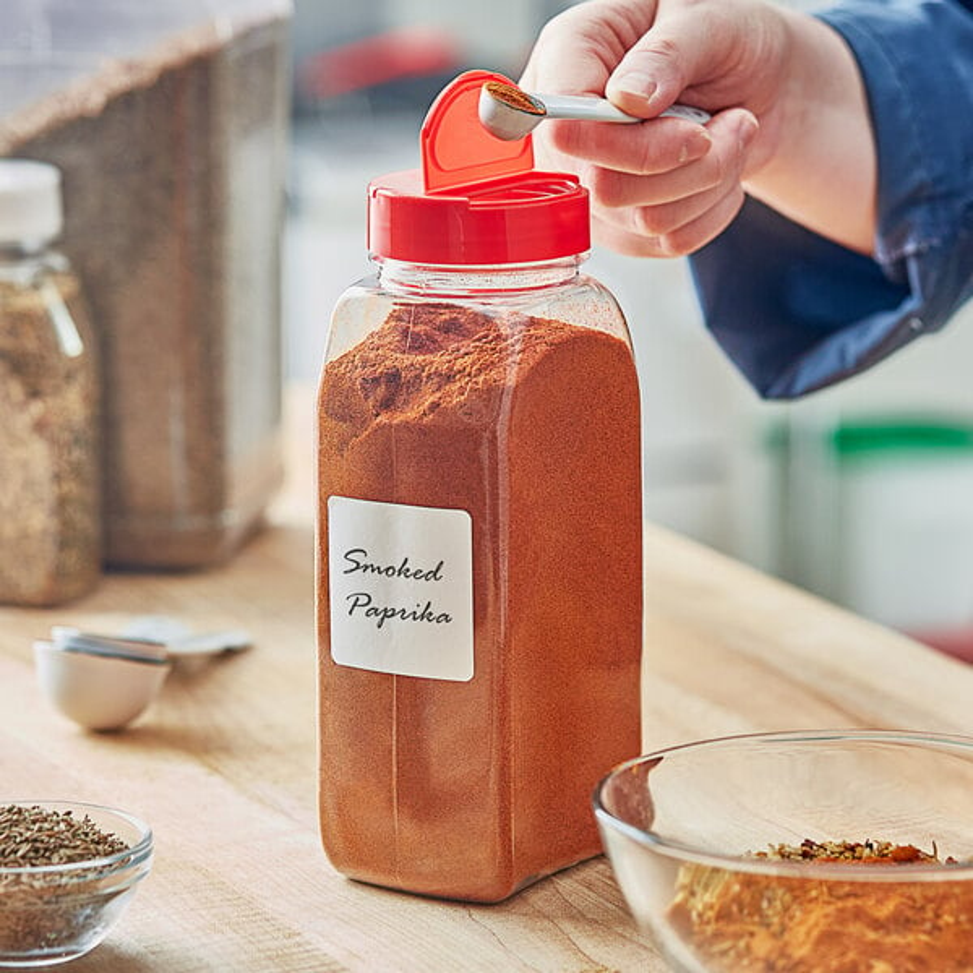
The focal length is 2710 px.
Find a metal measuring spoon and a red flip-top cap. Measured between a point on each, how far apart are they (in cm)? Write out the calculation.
Metal measuring spoon: pixel (539, 107), depth ≈ 80.9 cm
Red flip-top cap: pixel (475, 195), depth ≈ 80.9 cm
Difference in the image plane ≈ 3.2 cm
Depth difference = 80.9 - 80.9 = 0.0 cm
Distance = √(difference in the image plane² + depth difference²) = √(3.2² + 0.0²) = 3.2 cm
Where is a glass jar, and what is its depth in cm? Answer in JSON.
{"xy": [474, 539], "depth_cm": 79.6}
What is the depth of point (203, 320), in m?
1.17
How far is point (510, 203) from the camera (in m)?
0.80
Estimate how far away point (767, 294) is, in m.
1.12
